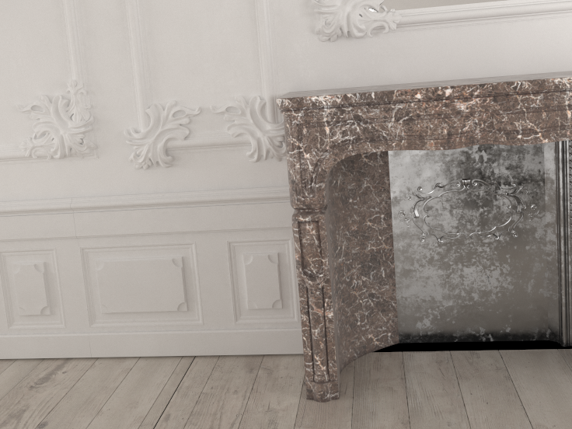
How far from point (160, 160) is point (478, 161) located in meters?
1.45

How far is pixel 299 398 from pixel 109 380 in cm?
91

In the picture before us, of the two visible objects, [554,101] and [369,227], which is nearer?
[554,101]

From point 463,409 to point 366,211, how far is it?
931mm

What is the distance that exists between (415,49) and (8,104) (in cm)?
192

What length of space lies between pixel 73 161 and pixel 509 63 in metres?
2.04

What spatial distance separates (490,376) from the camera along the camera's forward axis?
297 centimetres

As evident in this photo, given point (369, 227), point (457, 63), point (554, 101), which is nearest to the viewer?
point (554, 101)

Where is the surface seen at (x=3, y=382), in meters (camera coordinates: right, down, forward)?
(-1.33, 0.79, 3.26)

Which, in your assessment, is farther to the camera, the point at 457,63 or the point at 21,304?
the point at 21,304

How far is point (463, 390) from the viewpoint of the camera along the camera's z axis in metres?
2.87

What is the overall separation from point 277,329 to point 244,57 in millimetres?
1277

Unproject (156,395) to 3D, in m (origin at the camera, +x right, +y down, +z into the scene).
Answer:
(-0.56, 0.78, 3.03)

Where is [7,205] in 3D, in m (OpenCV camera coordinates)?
(-1.35, -0.04, 3.31)

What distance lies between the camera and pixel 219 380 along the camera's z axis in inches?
123

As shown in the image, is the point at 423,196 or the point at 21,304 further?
the point at 21,304

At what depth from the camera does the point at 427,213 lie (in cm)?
321

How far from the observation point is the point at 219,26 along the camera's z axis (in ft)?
9.92

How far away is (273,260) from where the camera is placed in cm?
323

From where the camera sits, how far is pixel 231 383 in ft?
10.1

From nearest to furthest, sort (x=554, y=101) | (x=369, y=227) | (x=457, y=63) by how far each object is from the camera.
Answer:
1. (x=554, y=101)
2. (x=457, y=63)
3. (x=369, y=227)

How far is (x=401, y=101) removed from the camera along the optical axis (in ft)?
8.36

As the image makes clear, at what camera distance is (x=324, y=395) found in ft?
9.35
